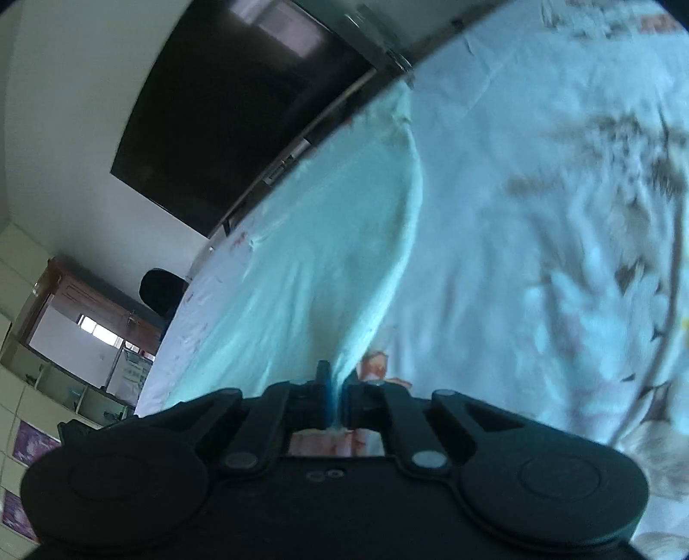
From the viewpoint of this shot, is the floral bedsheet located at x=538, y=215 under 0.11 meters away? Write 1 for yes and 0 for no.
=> 0
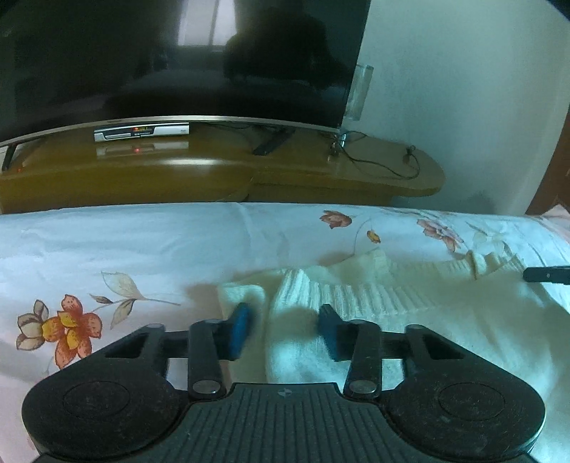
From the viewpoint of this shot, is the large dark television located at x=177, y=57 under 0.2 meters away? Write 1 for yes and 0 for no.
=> 0
